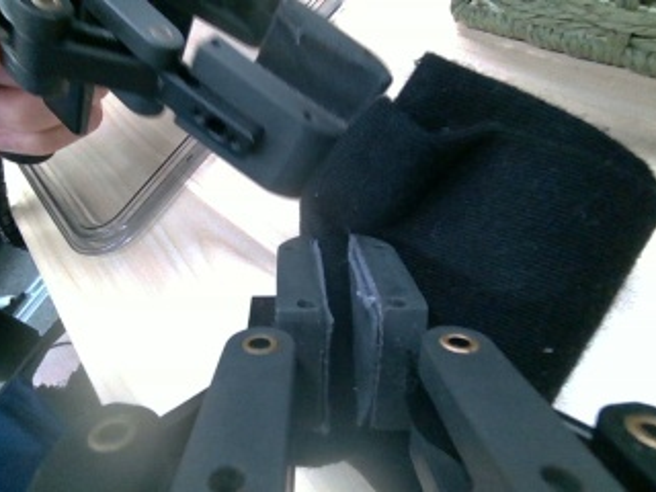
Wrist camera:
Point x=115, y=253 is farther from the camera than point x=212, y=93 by 3.8 in.
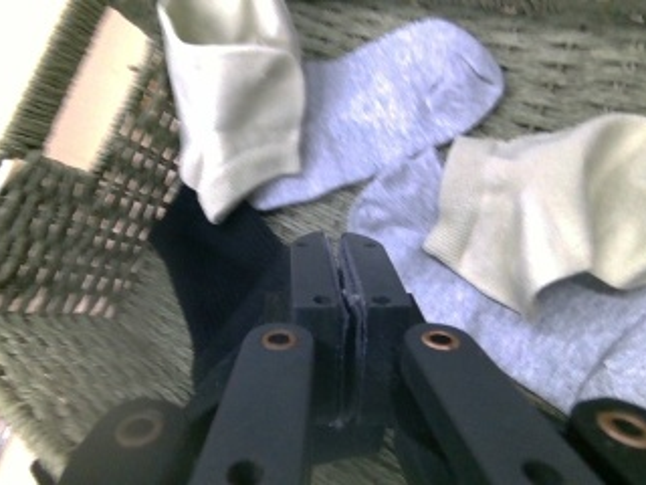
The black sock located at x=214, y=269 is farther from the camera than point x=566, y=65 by 1.7 in.
